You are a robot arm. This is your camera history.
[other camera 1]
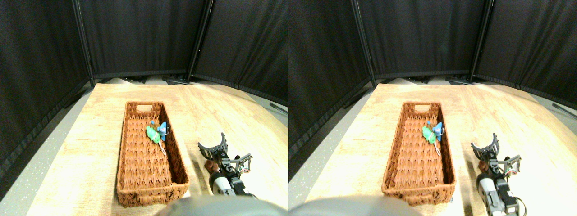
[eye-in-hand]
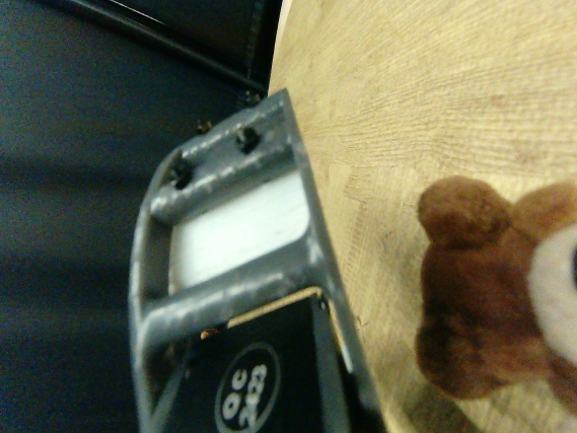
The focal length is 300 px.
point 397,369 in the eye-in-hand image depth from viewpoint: 12.7 centimetres
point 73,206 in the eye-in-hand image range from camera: 51.9 centimetres
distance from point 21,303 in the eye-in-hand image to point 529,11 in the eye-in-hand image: 70.5 centimetres
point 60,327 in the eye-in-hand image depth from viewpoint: 51.8 centimetres
